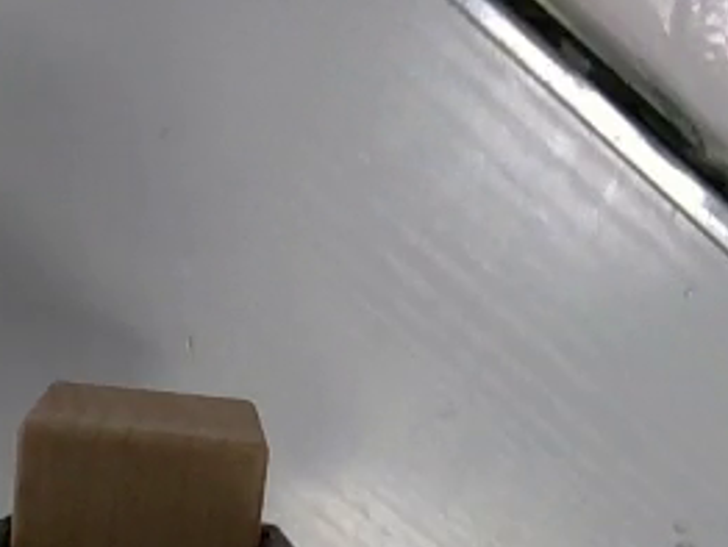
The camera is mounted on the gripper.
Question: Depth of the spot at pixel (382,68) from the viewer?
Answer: Roughly 19.9 centimetres.

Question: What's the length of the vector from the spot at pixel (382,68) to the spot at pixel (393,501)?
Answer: Roughly 8.0 centimetres.

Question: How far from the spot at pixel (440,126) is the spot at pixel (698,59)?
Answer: Roughly 4.4 centimetres.

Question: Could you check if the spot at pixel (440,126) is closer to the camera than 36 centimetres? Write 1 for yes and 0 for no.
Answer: 1

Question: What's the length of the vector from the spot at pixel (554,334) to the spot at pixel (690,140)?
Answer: Roughly 4.0 centimetres.

